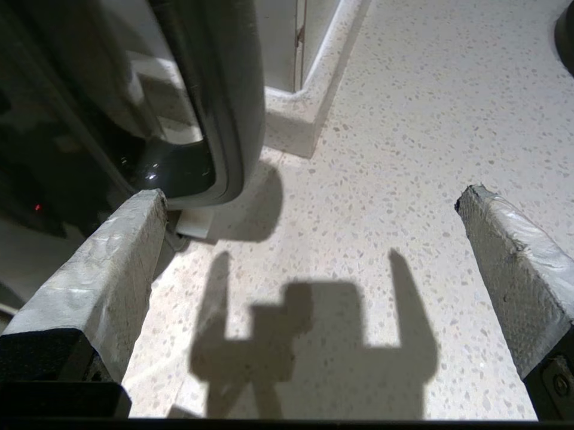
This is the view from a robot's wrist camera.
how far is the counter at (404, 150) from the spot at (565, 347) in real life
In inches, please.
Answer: 8.1 in.
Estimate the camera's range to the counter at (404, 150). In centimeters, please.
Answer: 26.8 cm.
